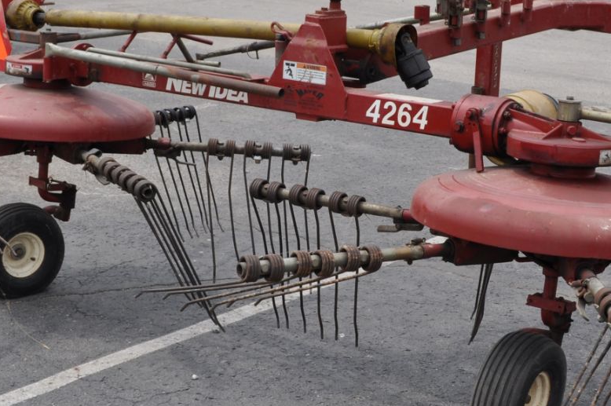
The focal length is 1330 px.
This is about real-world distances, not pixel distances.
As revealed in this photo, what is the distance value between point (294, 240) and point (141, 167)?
4.36 ft

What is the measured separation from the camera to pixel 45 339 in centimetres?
494

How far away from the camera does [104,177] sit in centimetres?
463

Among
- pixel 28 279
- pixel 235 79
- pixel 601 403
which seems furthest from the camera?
pixel 28 279

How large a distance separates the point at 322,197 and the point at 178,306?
1.42 metres

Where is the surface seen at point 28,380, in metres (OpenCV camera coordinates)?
(-0.95, 0.61, 4.57)

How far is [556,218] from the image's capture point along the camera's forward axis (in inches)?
138

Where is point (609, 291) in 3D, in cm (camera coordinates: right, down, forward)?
(79, 23, 346)

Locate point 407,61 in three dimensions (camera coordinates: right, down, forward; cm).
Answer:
(33, -46, 435)

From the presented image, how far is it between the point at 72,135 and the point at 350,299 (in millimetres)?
1413

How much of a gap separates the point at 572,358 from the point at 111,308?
1.80m

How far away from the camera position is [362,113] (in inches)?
165

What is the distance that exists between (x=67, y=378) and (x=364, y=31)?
1559 mm

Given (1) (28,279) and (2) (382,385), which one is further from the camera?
(1) (28,279)

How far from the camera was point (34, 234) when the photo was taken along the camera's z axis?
17.5 ft

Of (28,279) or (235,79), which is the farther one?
(28,279)

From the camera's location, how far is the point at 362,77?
4.51m

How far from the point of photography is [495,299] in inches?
213

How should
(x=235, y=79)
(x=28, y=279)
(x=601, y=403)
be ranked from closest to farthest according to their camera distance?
1. (x=601, y=403)
2. (x=235, y=79)
3. (x=28, y=279)

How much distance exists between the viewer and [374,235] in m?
6.22

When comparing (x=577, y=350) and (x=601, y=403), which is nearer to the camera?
(x=601, y=403)

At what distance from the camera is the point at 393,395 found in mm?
4440

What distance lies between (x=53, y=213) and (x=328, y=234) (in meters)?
1.37
